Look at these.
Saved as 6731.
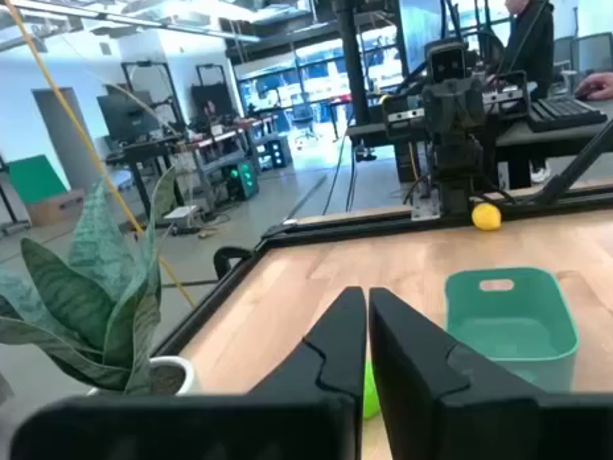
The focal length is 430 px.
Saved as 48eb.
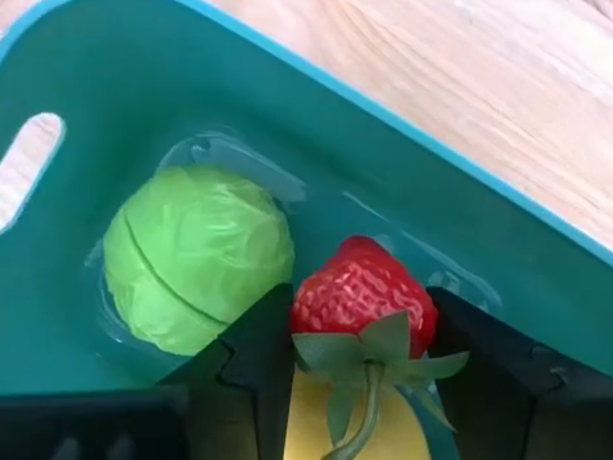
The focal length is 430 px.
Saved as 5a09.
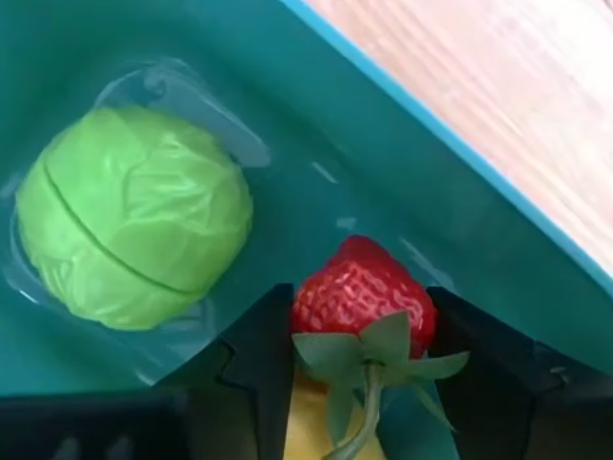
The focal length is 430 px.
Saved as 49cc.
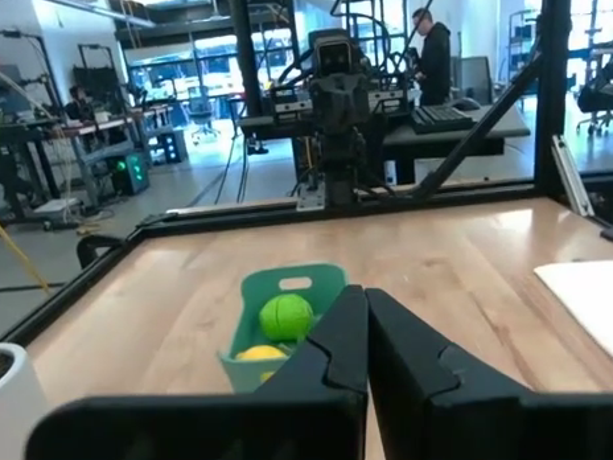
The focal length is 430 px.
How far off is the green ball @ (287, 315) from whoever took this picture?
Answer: 0.39m
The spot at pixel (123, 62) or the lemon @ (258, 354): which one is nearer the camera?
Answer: The lemon @ (258, 354)
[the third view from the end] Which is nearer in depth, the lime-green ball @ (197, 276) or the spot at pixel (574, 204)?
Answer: The lime-green ball @ (197, 276)
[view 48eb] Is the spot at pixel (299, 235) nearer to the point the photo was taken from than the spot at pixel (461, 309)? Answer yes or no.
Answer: No
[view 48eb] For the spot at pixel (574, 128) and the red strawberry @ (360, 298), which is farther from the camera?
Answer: The spot at pixel (574, 128)
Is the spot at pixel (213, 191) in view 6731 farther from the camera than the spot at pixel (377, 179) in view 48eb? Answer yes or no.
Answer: Yes
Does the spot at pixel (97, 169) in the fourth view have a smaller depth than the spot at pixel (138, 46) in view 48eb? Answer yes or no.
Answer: No
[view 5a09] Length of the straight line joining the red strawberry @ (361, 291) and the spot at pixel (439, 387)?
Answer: 0.03m
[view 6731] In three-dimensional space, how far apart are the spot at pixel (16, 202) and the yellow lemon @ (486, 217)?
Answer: 6.02m
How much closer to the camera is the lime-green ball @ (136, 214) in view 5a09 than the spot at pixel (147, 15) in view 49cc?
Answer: 4.65m
